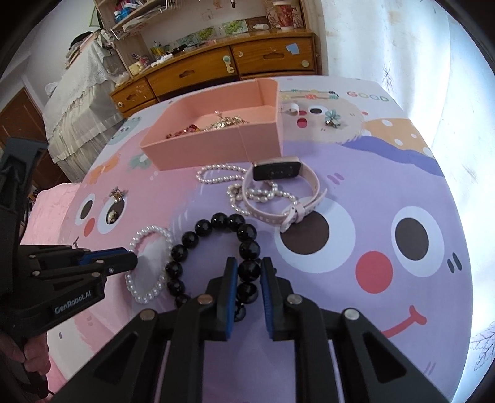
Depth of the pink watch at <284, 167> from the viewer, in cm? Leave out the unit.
15.9
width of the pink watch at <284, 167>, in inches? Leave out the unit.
2.4
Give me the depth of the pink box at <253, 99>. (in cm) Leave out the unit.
25.1
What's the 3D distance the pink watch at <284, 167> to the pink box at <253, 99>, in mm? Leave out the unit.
163
